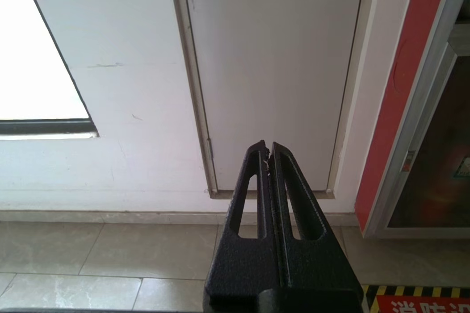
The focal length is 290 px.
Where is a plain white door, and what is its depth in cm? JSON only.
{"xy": [273, 89], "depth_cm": 101.2}
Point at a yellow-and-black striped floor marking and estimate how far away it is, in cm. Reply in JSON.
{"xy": [442, 299], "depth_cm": 110.3}
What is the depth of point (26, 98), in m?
1.140
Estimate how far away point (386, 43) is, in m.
0.858
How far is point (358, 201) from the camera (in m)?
1.228
